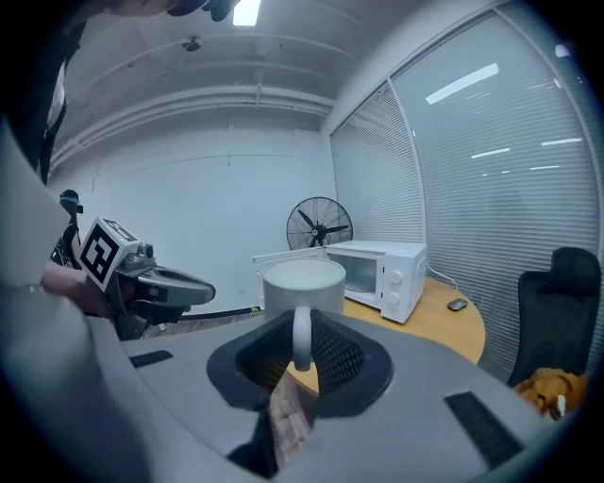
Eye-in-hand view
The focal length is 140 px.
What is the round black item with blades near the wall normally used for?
Moving air to cool a room
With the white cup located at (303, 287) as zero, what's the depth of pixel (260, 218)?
5.5 feet
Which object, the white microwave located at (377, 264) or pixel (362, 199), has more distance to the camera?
Pixel (362, 199)
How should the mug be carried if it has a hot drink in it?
Upright, by its handle
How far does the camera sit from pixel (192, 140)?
4.7 feet
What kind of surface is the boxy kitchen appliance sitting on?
A yellowish wooden tabletop
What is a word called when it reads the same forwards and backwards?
It is called a palindrome.
